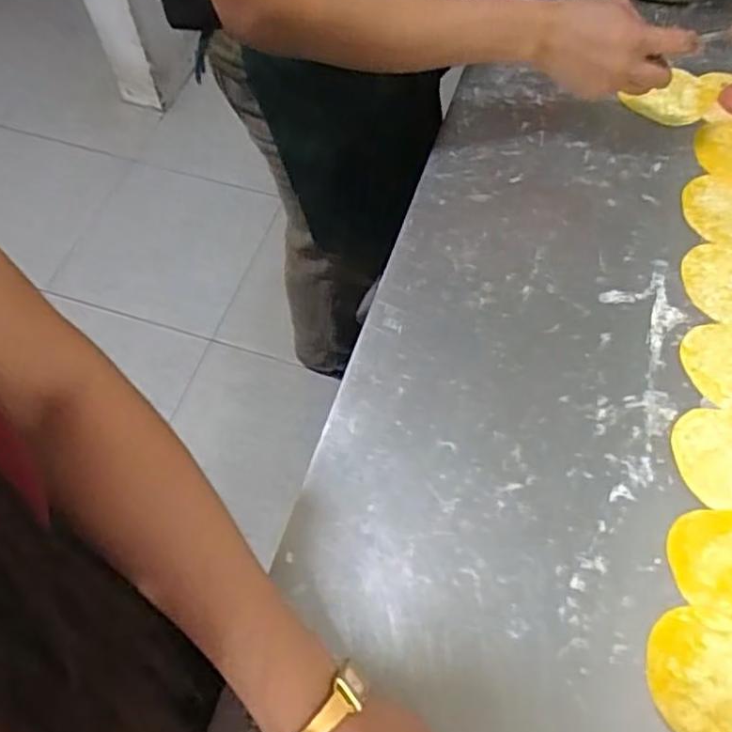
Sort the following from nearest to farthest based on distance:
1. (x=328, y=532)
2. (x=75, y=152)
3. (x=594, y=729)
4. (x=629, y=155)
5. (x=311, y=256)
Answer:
(x=594, y=729) → (x=328, y=532) → (x=629, y=155) → (x=311, y=256) → (x=75, y=152)

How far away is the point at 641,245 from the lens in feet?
2.004

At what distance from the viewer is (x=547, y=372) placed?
1.846 feet

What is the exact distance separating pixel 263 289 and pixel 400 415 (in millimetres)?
995

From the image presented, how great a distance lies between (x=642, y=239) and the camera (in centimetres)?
61.4

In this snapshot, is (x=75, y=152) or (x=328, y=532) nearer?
(x=328, y=532)

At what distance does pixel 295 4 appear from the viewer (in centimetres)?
50.3

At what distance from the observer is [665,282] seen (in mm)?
595

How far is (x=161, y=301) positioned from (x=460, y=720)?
4.038 ft

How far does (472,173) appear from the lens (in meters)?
0.653

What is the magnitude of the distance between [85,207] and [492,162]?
1.248 metres

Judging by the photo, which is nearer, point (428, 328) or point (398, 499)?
point (398, 499)

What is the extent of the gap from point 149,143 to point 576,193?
139.7 cm

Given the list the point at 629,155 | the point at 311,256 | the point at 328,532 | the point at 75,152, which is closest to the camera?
the point at 328,532

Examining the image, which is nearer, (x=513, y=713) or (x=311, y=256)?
(x=513, y=713)

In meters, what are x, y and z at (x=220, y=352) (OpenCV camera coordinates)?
(-0.290, -0.032, 1.468)

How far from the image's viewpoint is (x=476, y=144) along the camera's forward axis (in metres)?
0.667

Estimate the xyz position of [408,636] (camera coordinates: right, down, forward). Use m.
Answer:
(0.028, 0.171, 0.487)

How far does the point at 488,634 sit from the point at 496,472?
0.107 m

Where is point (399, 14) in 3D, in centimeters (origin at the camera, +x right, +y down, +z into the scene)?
(2.6, -27.0, 52.6)

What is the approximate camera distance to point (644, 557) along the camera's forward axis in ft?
1.642

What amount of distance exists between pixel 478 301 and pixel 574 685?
283mm

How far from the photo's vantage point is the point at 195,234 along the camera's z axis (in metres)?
1.618
